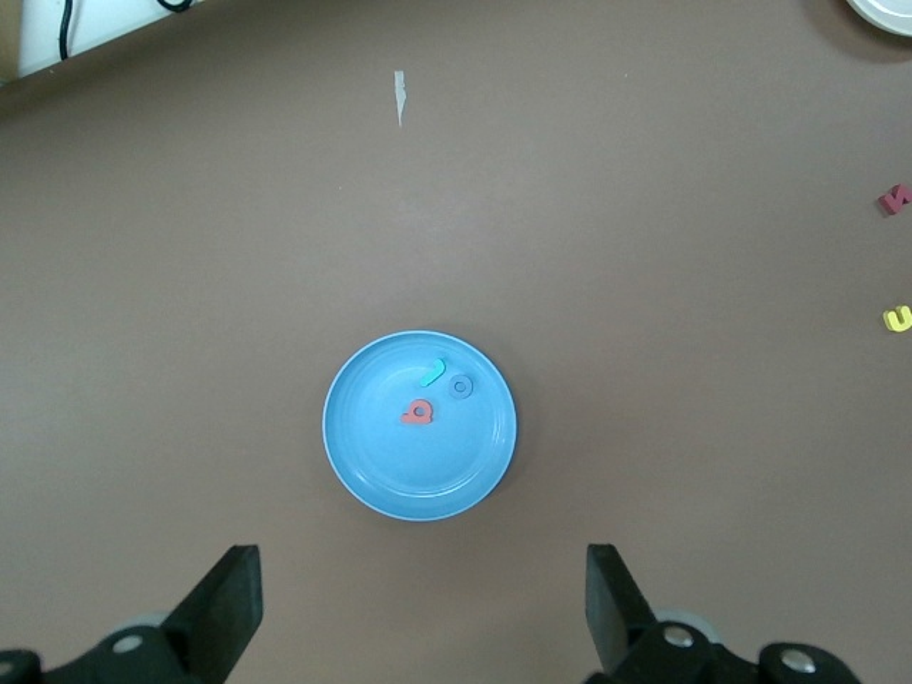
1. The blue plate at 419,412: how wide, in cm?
About 19.6 centimetres.
